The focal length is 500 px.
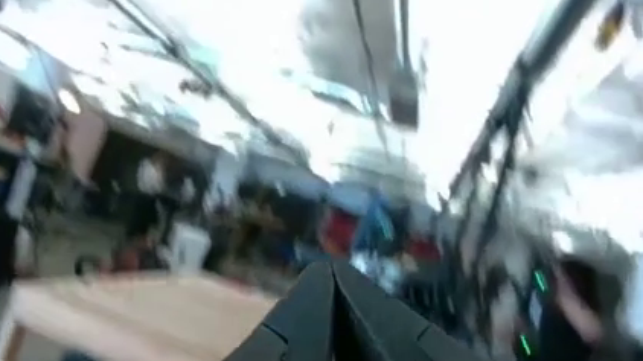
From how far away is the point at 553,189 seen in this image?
4120 millimetres

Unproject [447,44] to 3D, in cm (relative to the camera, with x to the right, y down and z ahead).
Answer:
(88.8, -96.4, 360.8)

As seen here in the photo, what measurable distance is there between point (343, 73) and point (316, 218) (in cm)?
139.7

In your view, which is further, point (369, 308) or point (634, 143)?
point (634, 143)

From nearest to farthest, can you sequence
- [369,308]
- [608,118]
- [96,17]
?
[369,308] < [608,118] < [96,17]

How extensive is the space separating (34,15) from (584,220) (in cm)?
507.1

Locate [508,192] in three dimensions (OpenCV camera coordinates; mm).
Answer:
(1510, 102, 4103)

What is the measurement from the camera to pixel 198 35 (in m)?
4.54

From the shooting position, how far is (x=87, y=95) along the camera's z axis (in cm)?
484.6

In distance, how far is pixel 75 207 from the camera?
4.81 meters

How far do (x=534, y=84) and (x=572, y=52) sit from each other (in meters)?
0.29

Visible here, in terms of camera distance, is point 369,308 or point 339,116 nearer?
point 369,308

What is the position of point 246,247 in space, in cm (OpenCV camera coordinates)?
(-78.0, 68.9, 501.1)

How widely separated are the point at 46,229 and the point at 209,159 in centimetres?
174.6

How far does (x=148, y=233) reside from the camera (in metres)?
5.05

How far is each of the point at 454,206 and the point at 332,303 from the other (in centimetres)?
457.8

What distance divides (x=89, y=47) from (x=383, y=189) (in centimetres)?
321.3

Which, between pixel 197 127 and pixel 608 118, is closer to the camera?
pixel 608 118

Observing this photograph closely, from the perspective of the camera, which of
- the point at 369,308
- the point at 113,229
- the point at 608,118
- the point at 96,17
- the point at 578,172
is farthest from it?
the point at 113,229

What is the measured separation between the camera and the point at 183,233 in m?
5.09

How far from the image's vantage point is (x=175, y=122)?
512.4 centimetres

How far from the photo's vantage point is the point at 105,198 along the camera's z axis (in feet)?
16.25

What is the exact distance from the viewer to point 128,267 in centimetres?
356.6
